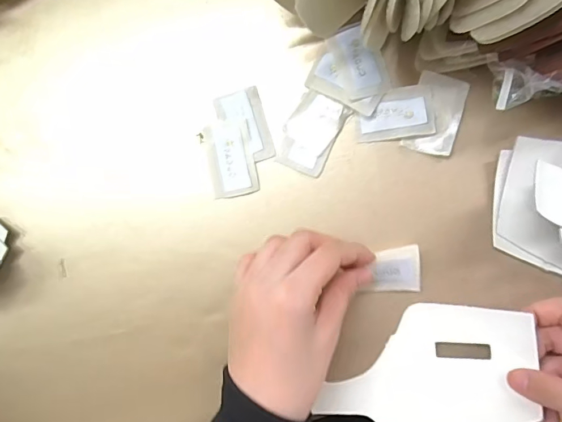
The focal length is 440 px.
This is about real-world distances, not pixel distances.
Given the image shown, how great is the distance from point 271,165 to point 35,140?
7.23 inches

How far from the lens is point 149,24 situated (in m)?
0.337

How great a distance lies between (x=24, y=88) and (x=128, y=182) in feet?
0.353

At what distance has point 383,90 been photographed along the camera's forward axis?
31.8 centimetres

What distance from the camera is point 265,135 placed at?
32.7 centimetres

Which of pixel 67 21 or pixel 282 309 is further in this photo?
pixel 67 21

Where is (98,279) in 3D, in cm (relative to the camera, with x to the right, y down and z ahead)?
(-13.9, 5.2, 33.9)

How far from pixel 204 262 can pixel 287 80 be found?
15.2 cm

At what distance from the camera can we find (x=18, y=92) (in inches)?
13.34

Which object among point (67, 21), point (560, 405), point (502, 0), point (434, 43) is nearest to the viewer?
point (502, 0)

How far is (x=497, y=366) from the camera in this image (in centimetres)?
29.0

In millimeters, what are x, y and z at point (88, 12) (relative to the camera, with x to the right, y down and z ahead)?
(-146, -151, 338)

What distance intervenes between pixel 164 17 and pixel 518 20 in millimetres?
241

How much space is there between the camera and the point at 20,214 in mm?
346

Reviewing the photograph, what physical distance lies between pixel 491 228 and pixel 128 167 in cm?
26.9

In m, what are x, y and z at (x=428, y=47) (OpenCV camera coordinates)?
(0.101, -0.111, 0.302)

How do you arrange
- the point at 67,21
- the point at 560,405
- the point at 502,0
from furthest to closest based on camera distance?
the point at 67,21
the point at 560,405
the point at 502,0

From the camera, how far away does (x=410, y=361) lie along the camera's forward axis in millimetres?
312

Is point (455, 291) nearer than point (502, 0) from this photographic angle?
No

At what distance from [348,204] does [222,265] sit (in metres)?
0.104

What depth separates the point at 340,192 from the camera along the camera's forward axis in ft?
1.063

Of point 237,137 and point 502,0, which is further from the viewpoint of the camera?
point 237,137

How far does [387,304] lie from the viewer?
32.0 cm
